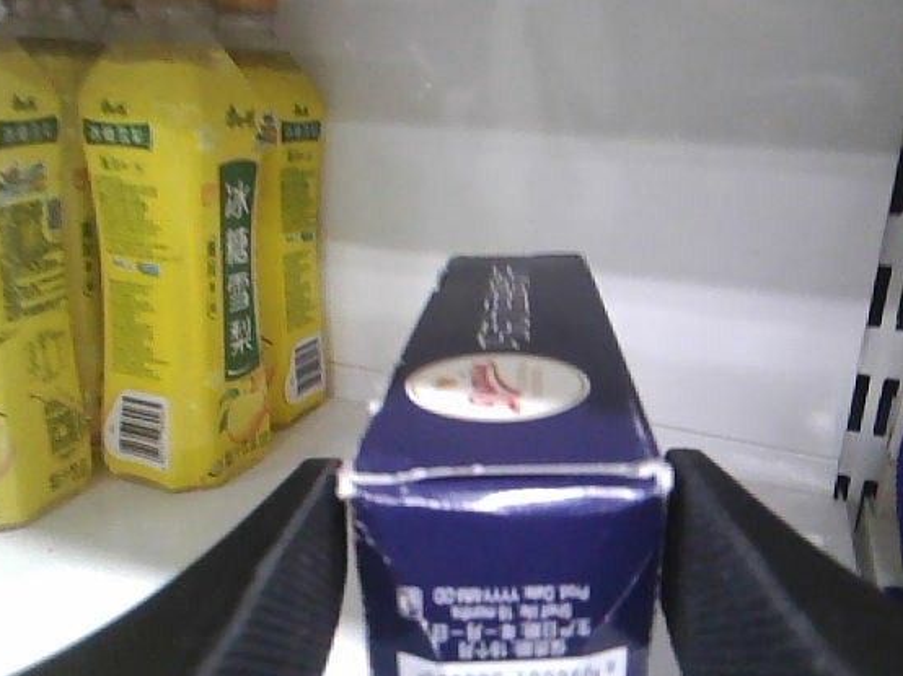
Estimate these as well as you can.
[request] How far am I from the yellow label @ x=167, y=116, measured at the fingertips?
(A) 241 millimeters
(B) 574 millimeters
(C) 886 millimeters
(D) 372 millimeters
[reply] (A)
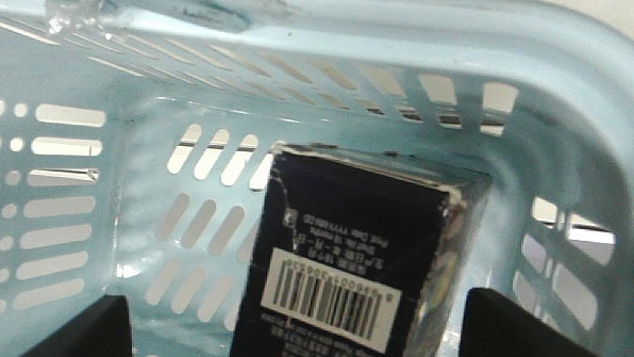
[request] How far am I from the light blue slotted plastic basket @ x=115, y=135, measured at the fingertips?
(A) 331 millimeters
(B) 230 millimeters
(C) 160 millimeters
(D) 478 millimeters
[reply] (B)
